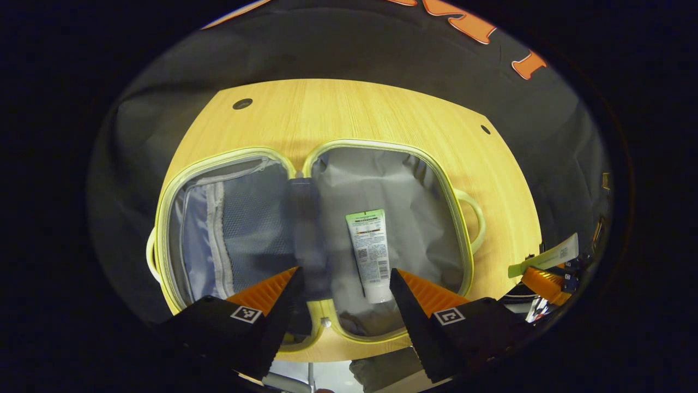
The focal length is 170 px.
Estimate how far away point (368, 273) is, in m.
0.217
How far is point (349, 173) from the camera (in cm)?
28.8
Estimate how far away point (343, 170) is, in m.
0.282
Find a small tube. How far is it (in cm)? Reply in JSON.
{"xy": [367, 222], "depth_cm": 26.2}
